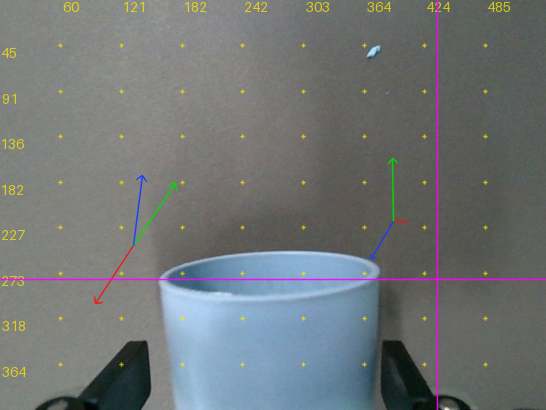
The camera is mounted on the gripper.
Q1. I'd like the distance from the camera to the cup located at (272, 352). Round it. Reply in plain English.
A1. Relative to the camera, the cup located at (272, 352) sits at a depth of 12 centimetres.

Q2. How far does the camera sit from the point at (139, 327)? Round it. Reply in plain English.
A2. The estimated depth of the point at (139, 327) from the camera is 19 centimetres.

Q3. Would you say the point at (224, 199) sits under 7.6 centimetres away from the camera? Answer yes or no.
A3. No

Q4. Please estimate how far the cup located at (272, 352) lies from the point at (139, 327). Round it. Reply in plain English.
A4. Going straight from the cup located at (272, 352) to the point at (139, 327) covers 9 centimetres.

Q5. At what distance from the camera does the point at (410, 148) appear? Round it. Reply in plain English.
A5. The point at (410, 148) is at a depth of 19 centimetres.

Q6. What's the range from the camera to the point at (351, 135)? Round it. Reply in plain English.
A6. The depth of the point at (351, 135) is 19 centimetres.

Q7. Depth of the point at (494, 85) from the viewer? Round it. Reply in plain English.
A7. The camera depth at the point at (494, 85) is 19 centimetres.

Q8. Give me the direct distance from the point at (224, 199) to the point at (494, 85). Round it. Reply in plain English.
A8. Taking depth into account, the point at (224, 199) and the point at (494, 85) are 14 centimetres apart.

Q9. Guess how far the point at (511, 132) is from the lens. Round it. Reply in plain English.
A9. The depth of the point at (511, 132) is 18 centimetres.

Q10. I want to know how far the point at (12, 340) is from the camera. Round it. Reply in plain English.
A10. The depth of the point at (12, 340) is 19 centimetres.

